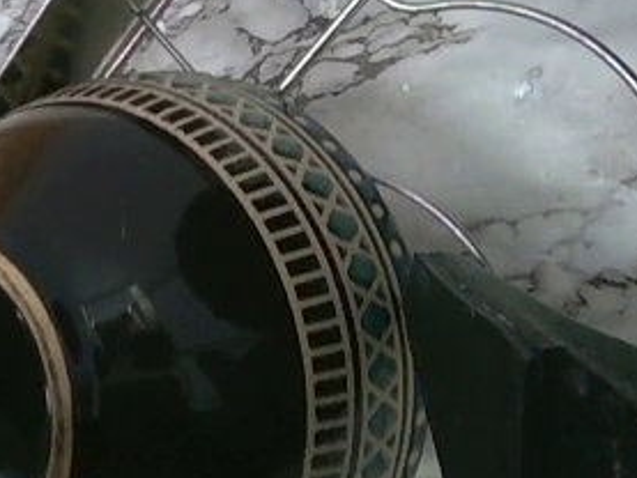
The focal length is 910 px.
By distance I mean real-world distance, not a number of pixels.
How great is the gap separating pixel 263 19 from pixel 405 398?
11.8 centimetres

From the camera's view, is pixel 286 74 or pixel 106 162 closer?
pixel 106 162

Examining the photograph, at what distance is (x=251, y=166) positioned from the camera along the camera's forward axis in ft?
0.478

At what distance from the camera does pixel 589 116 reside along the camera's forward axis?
0.199 meters

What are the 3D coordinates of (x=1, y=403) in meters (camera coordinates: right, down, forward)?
(-0.047, 0.025, 0.132)

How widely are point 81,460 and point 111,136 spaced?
2.00 inches

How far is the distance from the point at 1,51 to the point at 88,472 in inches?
7.59

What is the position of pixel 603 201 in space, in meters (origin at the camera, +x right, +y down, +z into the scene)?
(0.059, -0.008, 0.199)

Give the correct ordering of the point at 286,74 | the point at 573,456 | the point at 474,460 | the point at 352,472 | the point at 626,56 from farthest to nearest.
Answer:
the point at 286,74
the point at 626,56
the point at 352,472
the point at 474,460
the point at 573,456

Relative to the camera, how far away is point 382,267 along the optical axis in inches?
6.07

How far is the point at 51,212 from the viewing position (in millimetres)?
135

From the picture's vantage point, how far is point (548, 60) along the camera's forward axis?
20.2cm

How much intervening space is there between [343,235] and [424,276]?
14 millimetres

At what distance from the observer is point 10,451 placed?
13.1 centimetres

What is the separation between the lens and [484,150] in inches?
8.27

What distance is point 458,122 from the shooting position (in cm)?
21.2

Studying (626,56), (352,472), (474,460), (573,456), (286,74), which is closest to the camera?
(573,456)

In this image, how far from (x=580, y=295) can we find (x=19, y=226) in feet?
0.400

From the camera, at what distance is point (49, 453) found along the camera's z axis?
0.128 m

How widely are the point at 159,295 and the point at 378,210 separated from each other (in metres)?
0.047

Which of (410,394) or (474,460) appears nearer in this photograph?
(474,460)

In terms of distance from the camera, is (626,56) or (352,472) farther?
(626,56)

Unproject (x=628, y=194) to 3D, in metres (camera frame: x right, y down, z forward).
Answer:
(0.063, -0.010, 0.197)
